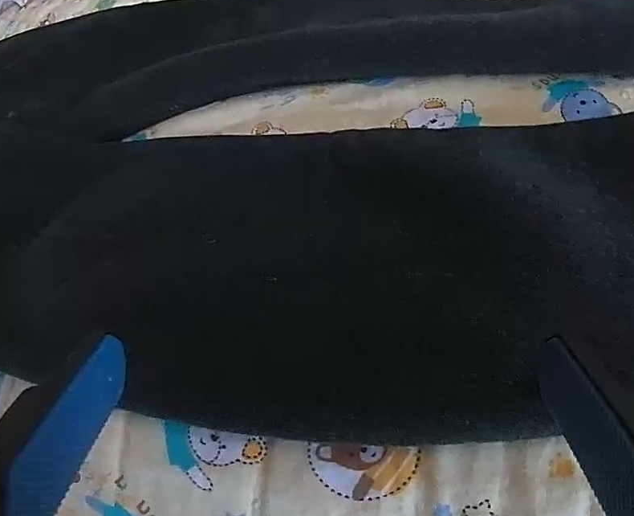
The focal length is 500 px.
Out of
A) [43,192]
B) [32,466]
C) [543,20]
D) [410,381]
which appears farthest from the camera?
[43,192]

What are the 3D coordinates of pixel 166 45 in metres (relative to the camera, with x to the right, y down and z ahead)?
(-0.098, -0.134, 0.288)

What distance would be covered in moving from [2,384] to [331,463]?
0.172 metres

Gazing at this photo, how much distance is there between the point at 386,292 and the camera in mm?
148

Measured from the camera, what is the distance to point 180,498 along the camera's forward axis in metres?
0.138

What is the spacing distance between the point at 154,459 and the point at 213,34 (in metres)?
0.240

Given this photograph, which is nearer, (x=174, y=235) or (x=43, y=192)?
(x=174, y=235)

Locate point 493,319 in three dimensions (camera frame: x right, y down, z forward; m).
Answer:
(0.049, 0.018, 0.134)

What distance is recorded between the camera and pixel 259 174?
19.3cm

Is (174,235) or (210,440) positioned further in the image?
(174,235)

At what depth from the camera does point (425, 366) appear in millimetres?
134

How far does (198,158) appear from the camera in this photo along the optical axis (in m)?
0.210

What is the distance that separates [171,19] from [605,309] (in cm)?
31.0

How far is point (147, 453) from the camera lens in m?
0.148

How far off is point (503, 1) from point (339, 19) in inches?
3.44

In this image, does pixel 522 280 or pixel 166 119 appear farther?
pixel 166 119

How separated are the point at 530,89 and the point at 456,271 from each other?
0.331 ft

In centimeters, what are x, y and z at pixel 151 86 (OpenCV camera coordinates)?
(-9.6, -9.6, 26.0)

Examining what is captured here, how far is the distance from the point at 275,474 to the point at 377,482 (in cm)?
2.9

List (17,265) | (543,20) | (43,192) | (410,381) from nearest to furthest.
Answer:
(410,381) < (543,20) < (17,265) < (43,192)

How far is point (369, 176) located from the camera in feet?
0.570

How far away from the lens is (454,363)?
0.131m

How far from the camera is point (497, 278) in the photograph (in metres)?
0.139
